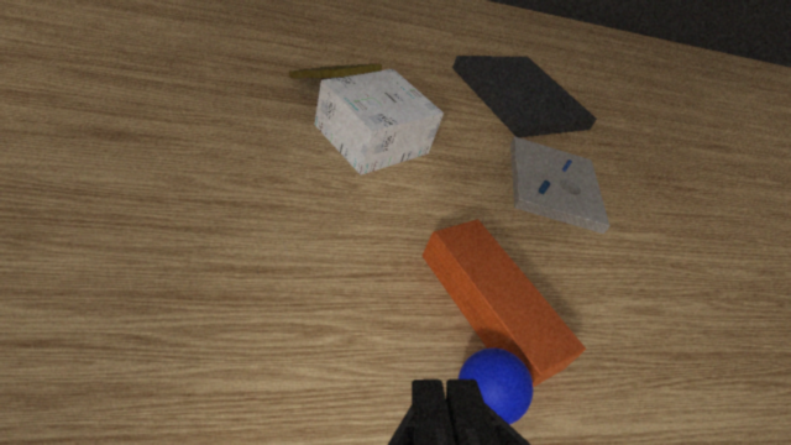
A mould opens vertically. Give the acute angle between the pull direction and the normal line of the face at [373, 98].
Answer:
About 0 deg.
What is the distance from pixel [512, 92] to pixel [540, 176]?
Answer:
About 14.2 centimeters.
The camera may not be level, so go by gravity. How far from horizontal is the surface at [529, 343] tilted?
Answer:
About 0 deg.
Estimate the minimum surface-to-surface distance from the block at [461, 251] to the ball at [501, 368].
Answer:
About 0.5 centimeters.
